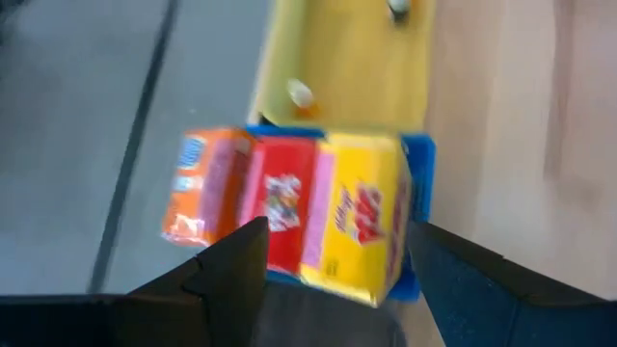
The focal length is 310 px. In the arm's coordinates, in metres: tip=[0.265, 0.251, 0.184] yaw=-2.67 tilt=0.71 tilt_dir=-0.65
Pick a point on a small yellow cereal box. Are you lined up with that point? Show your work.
Small yellow cereal box: at (354, 239)
Going straight down, the gripper lands at: (363, 240)
Gap right in the picture ~ -0.004 m
Gap up in the picture ~ 0.000 m
Picture right, in the arm's axes = (cos(yaw), sin(yaw)) = (cos(-2.67), sin(-2.67)) = (-0.891, -0.454)
Picture up, in the arm's axes = (-sin(yaw), cos(yaw)) = (0.454, -0.891)
Move = gap right * picture right + gap up * picture up = -0.004 * (-0.891, -0.454) + 0.000 * (0.454, -0.891) = (0.004, 0.002) m
New position = tip + move = (0.265, 0.251) + (0.004, 0.002) = (0.269, 0.253) m
Distance to move = sqrt(0.004**2 + 0.002**2) = 0.004 m
Lined up (within 0.02 m)? 0.004 < 0.02, so yes
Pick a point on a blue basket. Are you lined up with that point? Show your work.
Blue basket: at (418, 143)
Going straight down, the gripper lands at: (363, 240)
Gap right in the picture ~ 0.028 m
Gap up in the picture ~ 0.072 m
Picture right, in the arm's axes = (cos(yaw), sin(yaw)) = (cos(-2.67), sin(-2.67)) = (-0.891, -0.454)
Picture up, in the arm's axes = (-sin(yaw), cos(yaw)) = (0.454, -0.891)
Move = gap right * picture right + gap up * picture up = 0.028 * (-0.891, -0.454) + 0.072 * (0.454, -0.891) = (0.008, -0.077) m
New position = tip + move = (0.265, 0.251) + (0.008, -0.077) = (0.273, 0.174) m
Distance to move = sqrt(0.008**2 + (-0.077)**2) = 0.077 m
Lined up (within 0.02 m)? 0.077 >= 0.02, so no
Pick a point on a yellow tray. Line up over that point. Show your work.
Yellow tray: at (337, 47)
Going straight down, the gripper lands at: (363, 240)
Gap right in the picture ~ -0.040 m
Gap up in the picture ~ 0.202 m
Picture right, in the arm's axes = (cos(yaw), sin(yaw)) = (cos(-2.67), sin(-2.67)) = (-0.891, -0.454)
Picture up, in the arm's axes = (-sin(yaw), cos(yaw)) = (0.454, -0.891)
Move = gap right * picture right + gap up * picture up = -0.040 * (-0.891, -0.454) + 0.202 * (0.454, -0.891) = (0.127, -0.162) m
New position = tip + move = (0.265, 0.251) + (0.127, -0.162) = (0.392, 0.089) m
Distance to move = sqrt(0.127**2 + (-0.162)**2) = 0.206 m
Lined up before moving (within 0.02 m)? 0.206 >= 0.02, so no
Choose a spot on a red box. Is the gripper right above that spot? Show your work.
Red box: at (280, 178)
Going straight down, the gripper lands at: (363, 240)
Gap right in the picture ~ -0.042 m
Gap up in the picture ~ 0.033 m
Picture right, in the arm's axes = (cos(yaw), sin(yaw)) = (cos(-2.67), sin(-2.67)) = (-0.891, -0.454)
Picture up, in the arm's axes = (-sin(yaw), cos(yaw)) = (0.454, -0.891)
Move = gap right * picture right + gap up * picture up = -0.042 * (-0.891, -0.454) + 0.033 * (0.454, -0.891) = (0.052, -0.010) m
New position = tip + move = (0.265, 0.251) + (0.052, -0.010) = (0.317, 0.241) m
Distance to move = sqrt(0.052**2 + (-0.010)**2) = 0.053 m
Lined up (within 0.02 m)? 0.053 >= 0.02, so no
